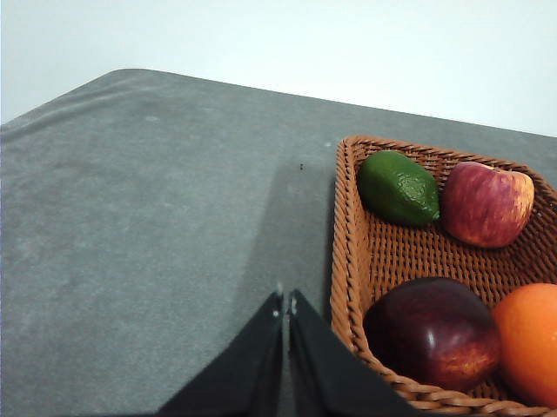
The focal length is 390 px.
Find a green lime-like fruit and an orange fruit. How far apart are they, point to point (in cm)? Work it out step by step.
Green lime-like fruit: at (399, 188), depth: about 34.2 cm
Orange fruit: at (531, 342), depth: about 20.3 cm
Difference in the image plane: about 9.1 cm
Depth difference = 34.2 - 20.3 = 13.9 cm
Distance = sqrt(difference in the image plane^2 + depth difference^2) = sqrt(9.1^2 + 13.9^2) = 16.6 cm
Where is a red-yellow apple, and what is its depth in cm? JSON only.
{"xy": [486, 203], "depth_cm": 31.9}
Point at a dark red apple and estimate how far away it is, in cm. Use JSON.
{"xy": [432, 330], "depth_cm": 19.4}
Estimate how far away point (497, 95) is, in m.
0.680
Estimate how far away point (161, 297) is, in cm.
27.1
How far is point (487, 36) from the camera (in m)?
0.632
